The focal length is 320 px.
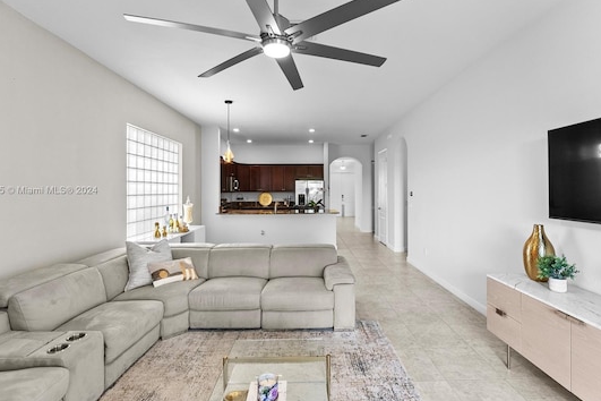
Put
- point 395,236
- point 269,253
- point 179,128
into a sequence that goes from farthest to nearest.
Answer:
point 395,236
point 179,128
point 269,253

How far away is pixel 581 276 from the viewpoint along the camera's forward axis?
2206 millimetres

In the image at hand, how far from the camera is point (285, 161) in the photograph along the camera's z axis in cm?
965

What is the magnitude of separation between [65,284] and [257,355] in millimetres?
1630

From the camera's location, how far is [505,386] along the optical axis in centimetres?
227

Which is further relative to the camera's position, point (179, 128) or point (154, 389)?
point (179, 128)

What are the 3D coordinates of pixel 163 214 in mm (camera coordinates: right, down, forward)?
(-2344, 232, 5575)

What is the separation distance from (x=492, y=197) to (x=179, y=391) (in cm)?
330

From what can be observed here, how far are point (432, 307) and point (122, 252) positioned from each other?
3646 mm

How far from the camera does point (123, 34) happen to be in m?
2.90

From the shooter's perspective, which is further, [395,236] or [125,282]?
[395,236]

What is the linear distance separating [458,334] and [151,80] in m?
4.60

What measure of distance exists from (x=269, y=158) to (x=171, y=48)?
6.52 m

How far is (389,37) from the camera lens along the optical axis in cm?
284

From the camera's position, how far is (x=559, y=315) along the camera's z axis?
6.22 feet

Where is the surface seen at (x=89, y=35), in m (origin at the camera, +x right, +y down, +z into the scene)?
(-1.92, -1.51, 2.95)

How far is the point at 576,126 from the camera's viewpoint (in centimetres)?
208

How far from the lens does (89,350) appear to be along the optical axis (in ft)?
6.93

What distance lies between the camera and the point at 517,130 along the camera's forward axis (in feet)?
9.29

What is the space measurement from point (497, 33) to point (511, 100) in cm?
62

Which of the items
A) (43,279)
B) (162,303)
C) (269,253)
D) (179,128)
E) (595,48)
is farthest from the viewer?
(179,128)

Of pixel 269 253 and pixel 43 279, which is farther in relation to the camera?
pixel 269 253

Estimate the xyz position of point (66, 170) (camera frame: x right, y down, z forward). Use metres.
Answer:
(-2.27, -0.30, 3.19)
